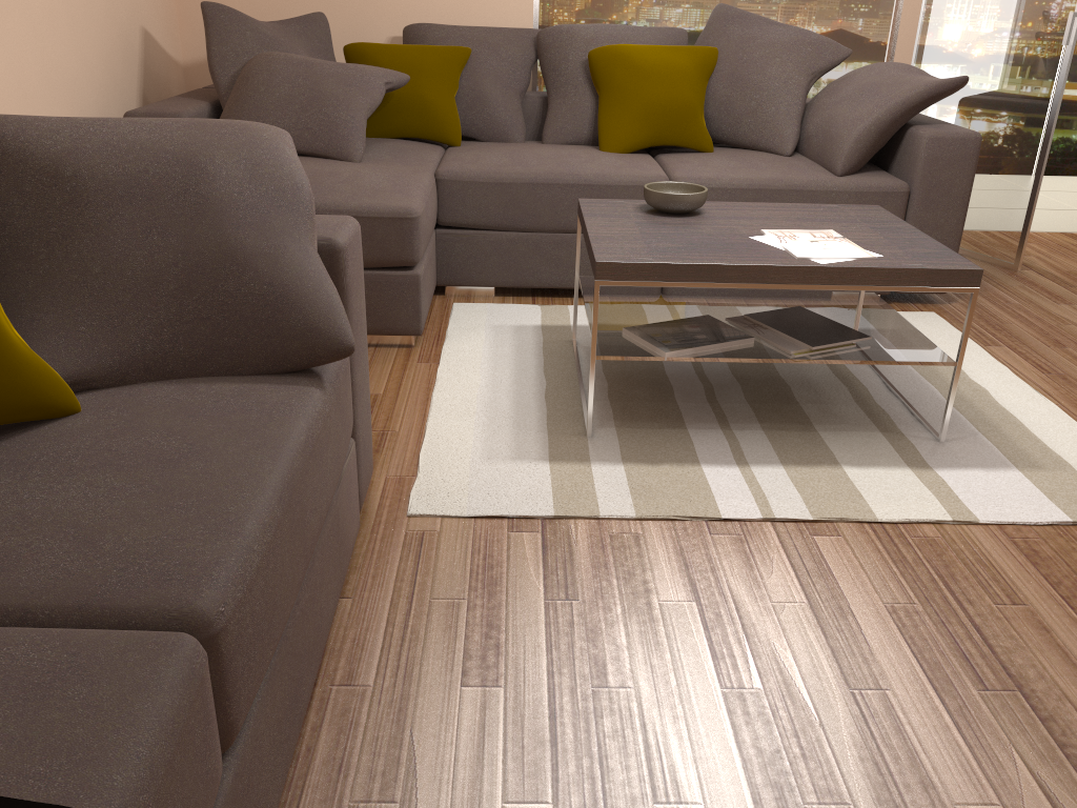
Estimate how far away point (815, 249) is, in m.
2.847
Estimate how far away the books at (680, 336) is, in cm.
292.8
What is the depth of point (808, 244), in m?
2.859
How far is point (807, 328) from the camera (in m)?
2.999
